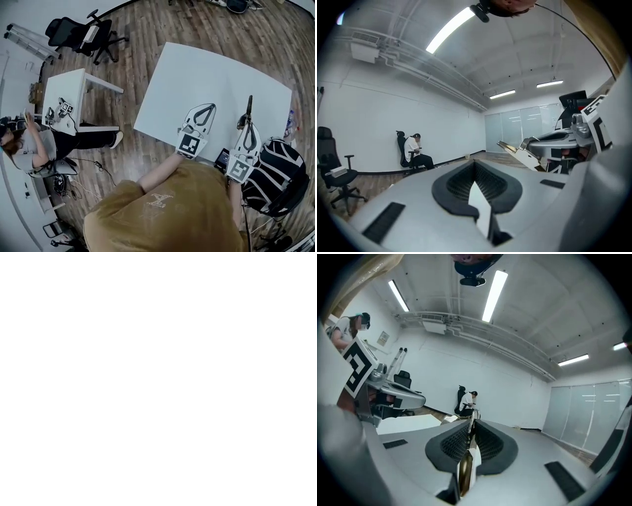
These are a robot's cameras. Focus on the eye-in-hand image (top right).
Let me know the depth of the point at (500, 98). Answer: Around 173.2 in.
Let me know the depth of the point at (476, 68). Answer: Around 96.2 in.
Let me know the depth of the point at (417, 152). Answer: Around 56.2 in.
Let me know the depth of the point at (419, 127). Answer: Around 75.4 in.
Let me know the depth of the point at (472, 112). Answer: Around 162.4 in.
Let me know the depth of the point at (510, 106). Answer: Around 155.3 in.
